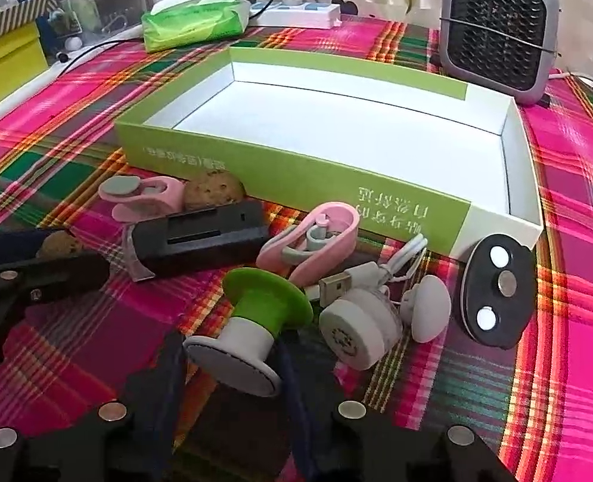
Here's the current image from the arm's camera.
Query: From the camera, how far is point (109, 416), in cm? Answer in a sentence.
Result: The distance from the camera to point (109, 416) is 6.7 cm.
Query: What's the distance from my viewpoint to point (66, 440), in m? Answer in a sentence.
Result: In this image, the depth of point (66, 440) is roughly 0.057 m.
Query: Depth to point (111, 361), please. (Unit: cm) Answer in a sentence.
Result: Looking through the camera, point (111, 361) is about 13.1 cm away.
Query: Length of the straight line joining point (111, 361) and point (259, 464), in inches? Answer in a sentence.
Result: The distance separating point (111, 361) and point (259, 464) is roughly 2.9 in.
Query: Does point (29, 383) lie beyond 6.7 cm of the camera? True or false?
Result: True.
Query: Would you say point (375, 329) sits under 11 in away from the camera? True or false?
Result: True.
